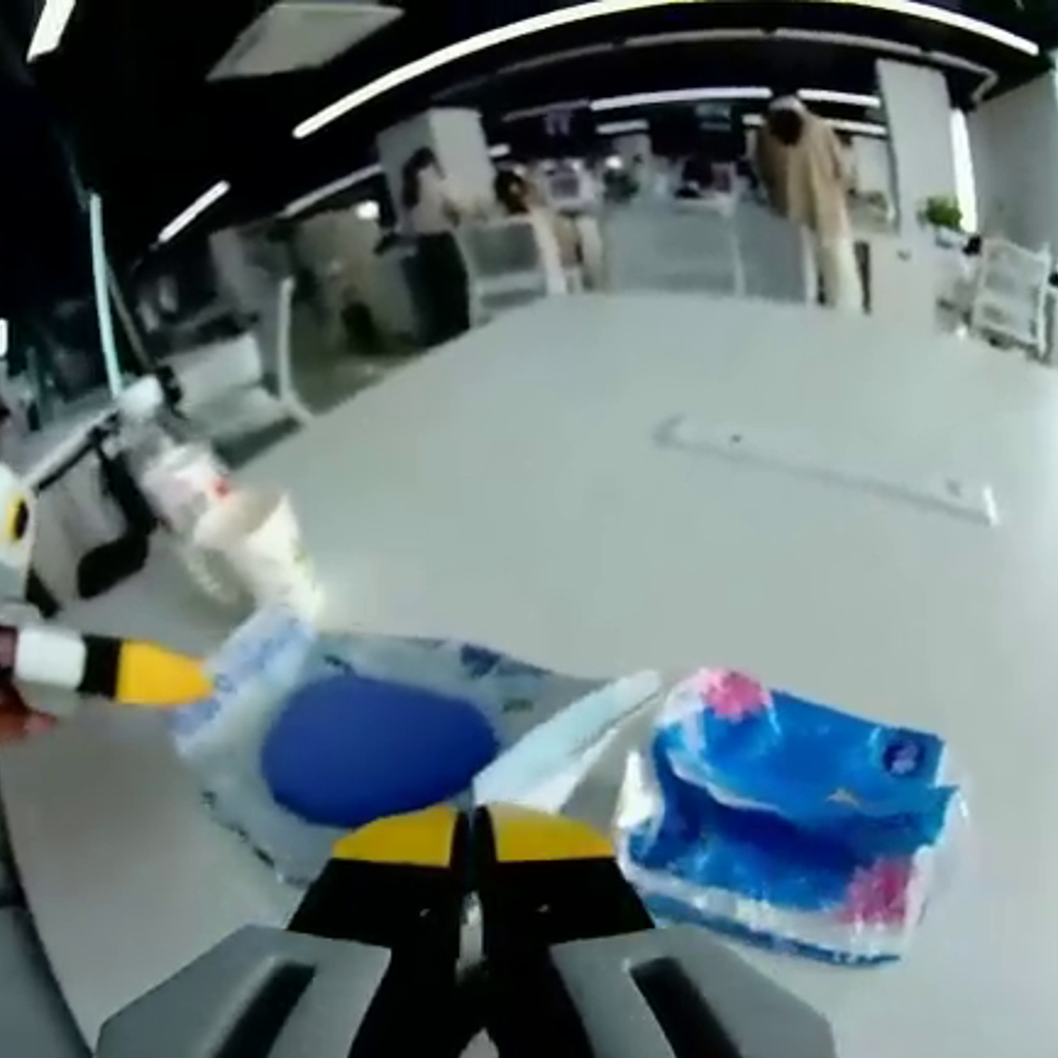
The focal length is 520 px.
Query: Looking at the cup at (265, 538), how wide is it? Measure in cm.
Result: 4.8
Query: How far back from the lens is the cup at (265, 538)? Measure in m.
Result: 0.282
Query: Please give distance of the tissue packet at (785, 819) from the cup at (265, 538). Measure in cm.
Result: 28.6
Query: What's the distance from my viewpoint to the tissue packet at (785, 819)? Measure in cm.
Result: 14.2
